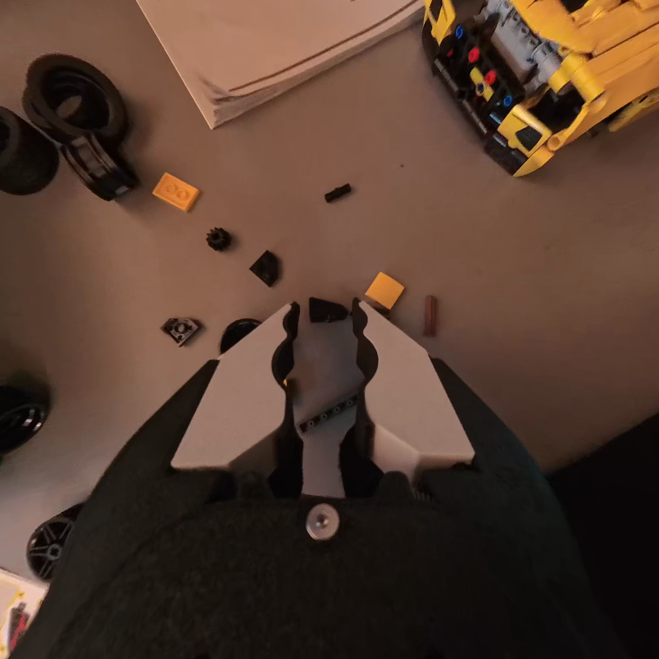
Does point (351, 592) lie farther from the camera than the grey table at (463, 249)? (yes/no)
No.
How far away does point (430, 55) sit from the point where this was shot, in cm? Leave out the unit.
17.2
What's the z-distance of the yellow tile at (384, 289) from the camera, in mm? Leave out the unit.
160
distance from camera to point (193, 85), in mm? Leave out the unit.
177
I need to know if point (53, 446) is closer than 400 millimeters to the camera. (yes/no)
Yes.
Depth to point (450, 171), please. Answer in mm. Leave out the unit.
172
